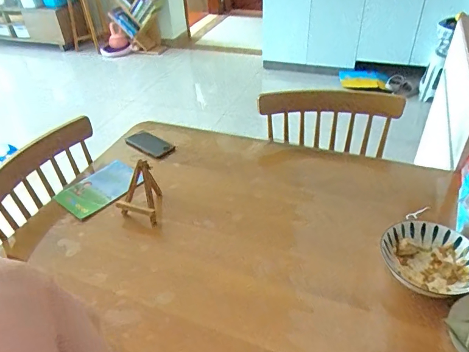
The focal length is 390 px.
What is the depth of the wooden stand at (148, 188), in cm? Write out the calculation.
Edges: (146, 160), (125, 215)
True size: about 14.0 cm
Size in the image = sqrt((146 - 125)^2 + (215 - 160)^2) = 59 px
Depth = focal length * true size / size in the image = 390 * 14.0 / 59 = 92.5 cm
